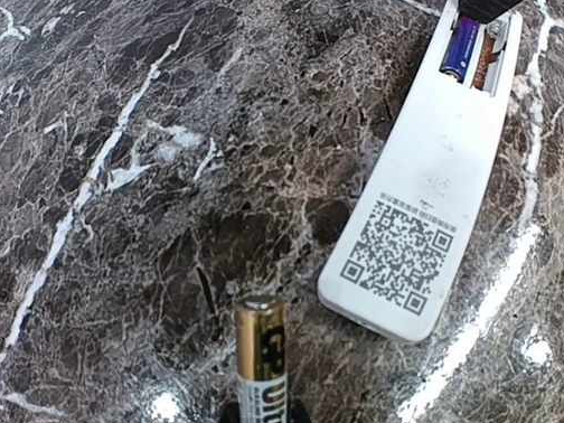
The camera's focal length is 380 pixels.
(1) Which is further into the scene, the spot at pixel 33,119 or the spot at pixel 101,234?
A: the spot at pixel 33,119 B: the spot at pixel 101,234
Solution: A: the spot at pixel 33,119
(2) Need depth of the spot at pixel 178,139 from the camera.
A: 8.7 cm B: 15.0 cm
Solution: B: 15.0 cm
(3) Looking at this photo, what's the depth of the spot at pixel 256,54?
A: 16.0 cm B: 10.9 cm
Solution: A: 16.0 cm
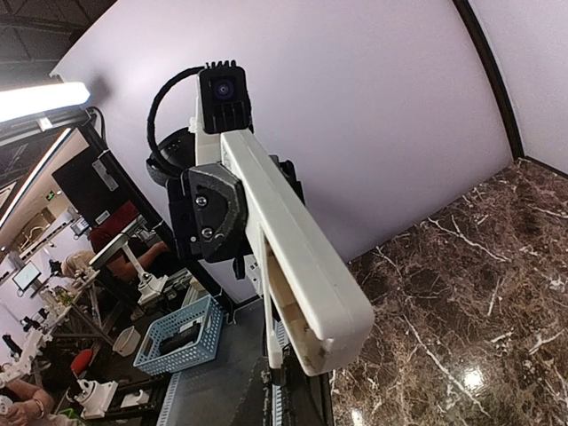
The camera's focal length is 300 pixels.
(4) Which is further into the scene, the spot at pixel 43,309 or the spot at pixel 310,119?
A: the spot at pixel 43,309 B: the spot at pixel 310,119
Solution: A: the spot at pixel 43,309
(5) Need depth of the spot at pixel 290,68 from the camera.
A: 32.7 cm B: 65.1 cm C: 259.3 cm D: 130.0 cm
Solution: B: 65.1 cm
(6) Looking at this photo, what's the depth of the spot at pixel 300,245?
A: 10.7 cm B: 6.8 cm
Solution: A: 10.7 cm
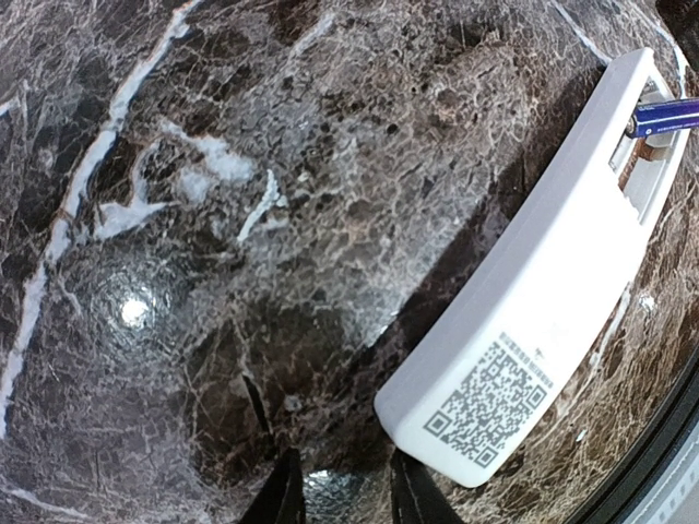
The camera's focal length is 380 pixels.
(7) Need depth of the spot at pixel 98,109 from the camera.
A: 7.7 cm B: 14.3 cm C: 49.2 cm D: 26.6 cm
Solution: A: 7.7 cm
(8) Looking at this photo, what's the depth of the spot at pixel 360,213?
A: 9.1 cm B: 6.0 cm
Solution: A: 9.1 cm
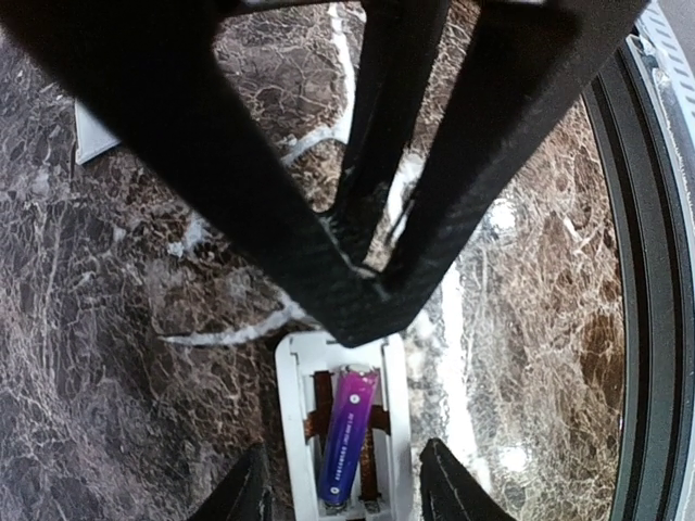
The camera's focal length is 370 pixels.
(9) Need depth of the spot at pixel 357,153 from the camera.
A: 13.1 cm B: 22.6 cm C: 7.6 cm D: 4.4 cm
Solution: C: 7.6 cm
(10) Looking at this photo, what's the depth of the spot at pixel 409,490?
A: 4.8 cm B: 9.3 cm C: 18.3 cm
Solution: B: 9.3 cm
